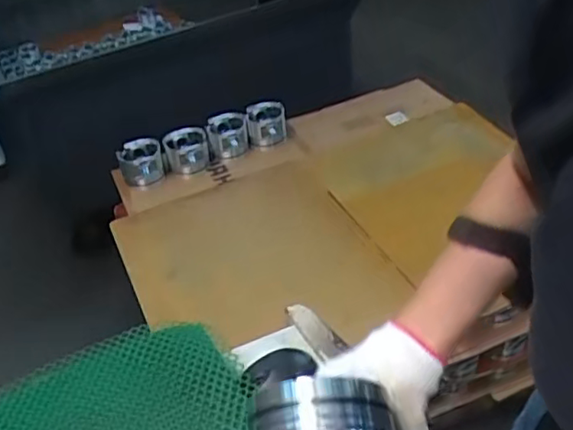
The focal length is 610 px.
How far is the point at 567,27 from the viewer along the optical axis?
26.9cm

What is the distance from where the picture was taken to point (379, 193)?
1466 millimetres

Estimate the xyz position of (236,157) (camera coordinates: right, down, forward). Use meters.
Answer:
(-0.141, -0.161, 1.690)

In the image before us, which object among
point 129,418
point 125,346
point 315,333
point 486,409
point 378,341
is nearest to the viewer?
point 378,341

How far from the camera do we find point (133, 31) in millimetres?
2212

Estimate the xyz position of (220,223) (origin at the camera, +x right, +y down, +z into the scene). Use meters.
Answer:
(-0.163, 0.020, 1.497)

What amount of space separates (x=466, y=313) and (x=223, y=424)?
0.292 metres

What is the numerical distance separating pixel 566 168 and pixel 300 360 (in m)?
0.536

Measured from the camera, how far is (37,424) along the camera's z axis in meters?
0.656

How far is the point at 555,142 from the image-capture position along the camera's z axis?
0.292 meters

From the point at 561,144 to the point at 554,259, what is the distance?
5.6 cm

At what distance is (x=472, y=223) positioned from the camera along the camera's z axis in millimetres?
512

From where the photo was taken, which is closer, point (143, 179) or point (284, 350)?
point (284, 350)

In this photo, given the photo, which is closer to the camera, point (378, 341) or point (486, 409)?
point (378, 341)

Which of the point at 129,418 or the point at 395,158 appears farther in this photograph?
the point at 395,158

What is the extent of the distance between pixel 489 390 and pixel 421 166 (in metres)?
0.563

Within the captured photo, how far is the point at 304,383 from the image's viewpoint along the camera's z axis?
1.427 feet

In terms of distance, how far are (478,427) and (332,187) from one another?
2.403ft

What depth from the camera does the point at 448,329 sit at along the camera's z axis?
1.691ft

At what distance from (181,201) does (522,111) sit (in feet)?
4.180

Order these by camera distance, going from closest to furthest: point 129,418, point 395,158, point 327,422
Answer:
1. point 327,422
2. point 129,418
3. point 395,158

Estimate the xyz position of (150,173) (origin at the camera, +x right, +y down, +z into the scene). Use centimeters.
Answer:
(-36.0, -11.0, 159.7)

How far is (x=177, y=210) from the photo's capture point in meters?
1.460
